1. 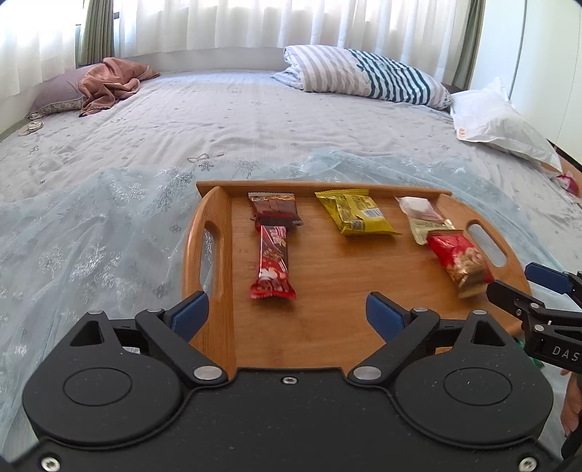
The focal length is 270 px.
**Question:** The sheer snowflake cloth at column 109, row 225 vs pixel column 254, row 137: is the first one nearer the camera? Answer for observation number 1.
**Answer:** Yep

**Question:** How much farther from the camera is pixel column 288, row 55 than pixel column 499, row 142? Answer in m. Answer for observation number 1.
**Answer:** 0.339

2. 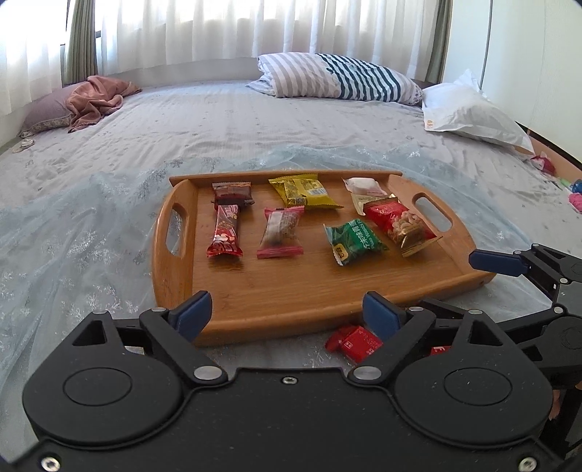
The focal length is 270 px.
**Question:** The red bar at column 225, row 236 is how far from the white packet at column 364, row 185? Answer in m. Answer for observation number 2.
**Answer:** 0.221

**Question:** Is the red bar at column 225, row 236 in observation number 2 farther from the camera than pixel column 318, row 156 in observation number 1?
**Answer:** Nope

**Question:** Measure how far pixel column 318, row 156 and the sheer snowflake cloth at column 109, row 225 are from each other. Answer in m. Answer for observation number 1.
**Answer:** 0.321

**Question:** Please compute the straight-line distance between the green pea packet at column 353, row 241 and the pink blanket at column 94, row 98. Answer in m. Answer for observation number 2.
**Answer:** 1.167

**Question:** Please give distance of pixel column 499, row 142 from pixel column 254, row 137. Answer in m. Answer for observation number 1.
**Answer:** 0.910

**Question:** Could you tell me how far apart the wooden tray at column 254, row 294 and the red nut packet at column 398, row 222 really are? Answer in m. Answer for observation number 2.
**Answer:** 0.179

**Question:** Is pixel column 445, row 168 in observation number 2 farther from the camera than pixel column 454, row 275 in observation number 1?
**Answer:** Yep

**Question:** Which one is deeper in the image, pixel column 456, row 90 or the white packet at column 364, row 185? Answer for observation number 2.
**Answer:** pixel column 456, row 90

